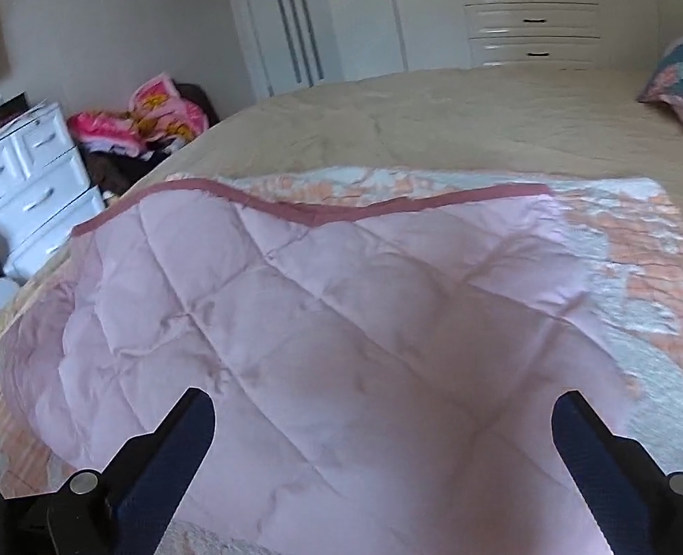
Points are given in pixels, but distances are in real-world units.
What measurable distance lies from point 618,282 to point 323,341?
30.6 cm

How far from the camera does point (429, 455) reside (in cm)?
20.6

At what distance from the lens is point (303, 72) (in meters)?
3.03

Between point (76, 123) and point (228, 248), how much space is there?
1724mm

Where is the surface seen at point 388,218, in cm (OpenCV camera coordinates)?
(3.7, -4.8, 33.4)

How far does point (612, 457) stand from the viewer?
0.07m

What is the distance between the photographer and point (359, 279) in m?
0.29

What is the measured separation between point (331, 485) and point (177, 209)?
0.23 meters

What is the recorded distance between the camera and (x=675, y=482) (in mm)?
54

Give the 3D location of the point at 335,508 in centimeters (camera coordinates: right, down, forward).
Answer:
(-0.6, 13.1, 21.3)

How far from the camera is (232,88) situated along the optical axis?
9.855 ft

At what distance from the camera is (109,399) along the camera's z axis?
9.81 inches

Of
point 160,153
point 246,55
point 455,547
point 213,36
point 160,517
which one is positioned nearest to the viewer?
point 160,517

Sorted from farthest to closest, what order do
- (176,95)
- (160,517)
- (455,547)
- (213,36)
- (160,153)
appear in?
1. (213,36)
2. (176,95)
3. (160,153)
4. (455,547)
5. (160,517)

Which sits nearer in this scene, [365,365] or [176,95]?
[365,365]

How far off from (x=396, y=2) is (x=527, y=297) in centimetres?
242.3

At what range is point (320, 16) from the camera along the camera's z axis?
8.726ft

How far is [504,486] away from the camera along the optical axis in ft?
0.62

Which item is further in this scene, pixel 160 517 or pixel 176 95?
pixel 176 95

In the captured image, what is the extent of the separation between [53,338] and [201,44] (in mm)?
2909

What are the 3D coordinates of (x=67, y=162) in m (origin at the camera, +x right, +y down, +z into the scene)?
(-1.128, -0.458, 1.397)

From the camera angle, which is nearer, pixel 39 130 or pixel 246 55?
pixel 39 130

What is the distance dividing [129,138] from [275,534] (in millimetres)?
1857
